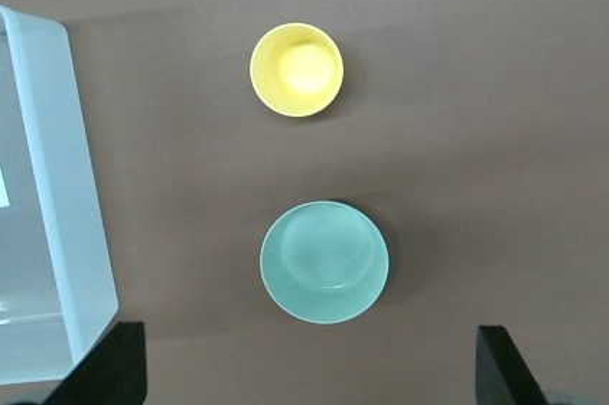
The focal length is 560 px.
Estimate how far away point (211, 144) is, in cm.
55.5
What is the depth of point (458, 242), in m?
0.561
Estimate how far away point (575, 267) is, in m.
0.561
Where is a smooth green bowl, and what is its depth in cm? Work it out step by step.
Position in the image: (323, 250)
Edges: (260, 262), (387, 262)
Span in the image = 387 - 260 = 127 px
Real span: about 12.3 cm
Distance = focal length * real span / span in the image = 560 * 12.3 / 127 = 54.2 cm
